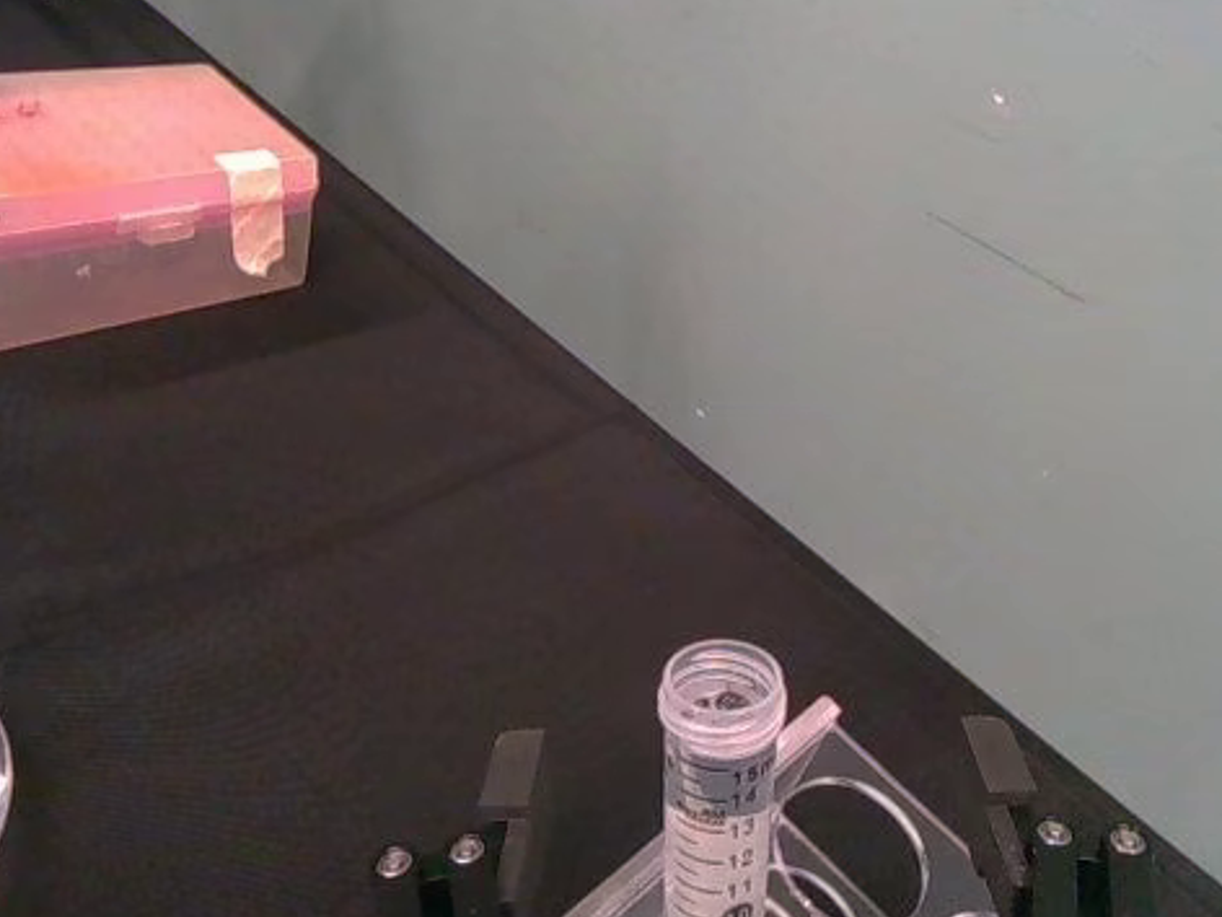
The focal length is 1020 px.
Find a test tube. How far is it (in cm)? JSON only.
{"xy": [721, 788], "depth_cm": 14.5}
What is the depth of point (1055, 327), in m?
0.661
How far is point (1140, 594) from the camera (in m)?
0.681
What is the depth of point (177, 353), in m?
0.346
